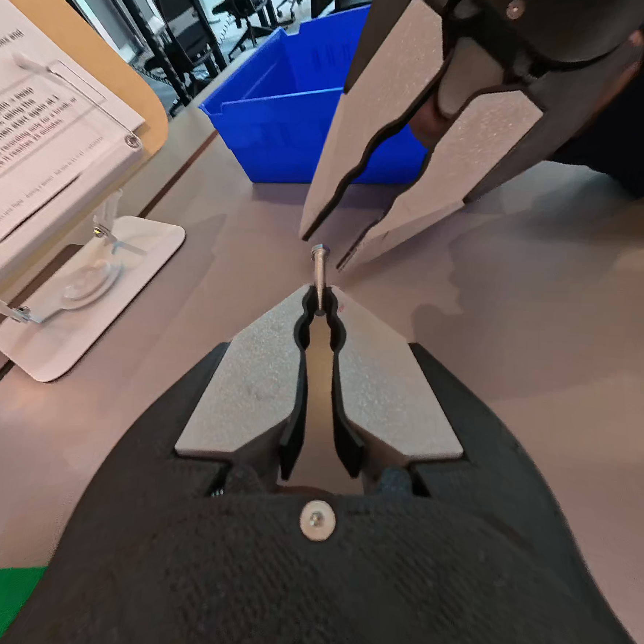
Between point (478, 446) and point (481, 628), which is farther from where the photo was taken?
point (478, 446)

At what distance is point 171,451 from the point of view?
0.065 m

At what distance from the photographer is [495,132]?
0.384 ft

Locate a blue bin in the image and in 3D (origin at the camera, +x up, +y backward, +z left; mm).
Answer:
(293,122), at (203, -295, 30)

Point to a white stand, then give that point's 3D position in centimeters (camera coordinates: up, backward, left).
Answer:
(84,305), at (2.0, -34.0, 27.6)

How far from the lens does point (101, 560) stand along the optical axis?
0.162 feet

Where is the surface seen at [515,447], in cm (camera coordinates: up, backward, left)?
(-2.8, -6.6, -4.3)

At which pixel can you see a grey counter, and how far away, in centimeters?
[540, 343], 20.0 centimeters

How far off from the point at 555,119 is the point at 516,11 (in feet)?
0.132

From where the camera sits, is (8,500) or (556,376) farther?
(8,500)

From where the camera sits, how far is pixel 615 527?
0.148m

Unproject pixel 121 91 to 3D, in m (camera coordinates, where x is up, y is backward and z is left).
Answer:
(0.223, -0.278, 0.194)

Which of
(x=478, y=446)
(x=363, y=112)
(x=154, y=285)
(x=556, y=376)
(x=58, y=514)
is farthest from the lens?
(x=154, y=285)

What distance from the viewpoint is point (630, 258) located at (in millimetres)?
214

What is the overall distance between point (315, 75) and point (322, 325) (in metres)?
0.410

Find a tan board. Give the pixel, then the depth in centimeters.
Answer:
(84, 39), 26.2 centimeters

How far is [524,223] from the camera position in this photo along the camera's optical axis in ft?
0.832

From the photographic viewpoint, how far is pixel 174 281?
33.4 centimetres

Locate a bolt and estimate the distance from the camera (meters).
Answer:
(318, 267), 0.146 meters

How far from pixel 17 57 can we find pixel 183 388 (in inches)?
13.28

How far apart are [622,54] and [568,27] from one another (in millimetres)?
23

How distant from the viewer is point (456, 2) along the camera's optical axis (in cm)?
11.3
